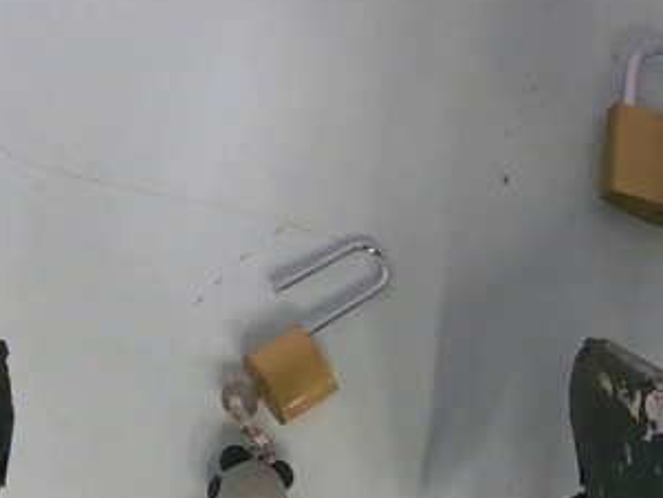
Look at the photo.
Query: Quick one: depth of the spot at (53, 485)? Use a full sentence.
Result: The spot at (53, 485) lies at roughly 33 centimetres from the camera.
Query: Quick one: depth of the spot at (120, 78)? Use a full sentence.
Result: The spot at (120, 78) lies at roughly 38 centimetres from the camera.
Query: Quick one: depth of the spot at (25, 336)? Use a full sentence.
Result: The spot at (25, 336) lies at roughly 34 centimetres from the camera.
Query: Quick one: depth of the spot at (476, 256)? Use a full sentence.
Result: The spot at (476, 256) lies at roughly 42 centimetres from the camera.
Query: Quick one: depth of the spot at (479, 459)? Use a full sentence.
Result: The spot at (479, 459) lies at roughly 39 centimetres from the camera.
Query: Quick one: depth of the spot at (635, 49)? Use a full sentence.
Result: The spot at (635, 49) lies at roughly 50 centimetres from the camera.
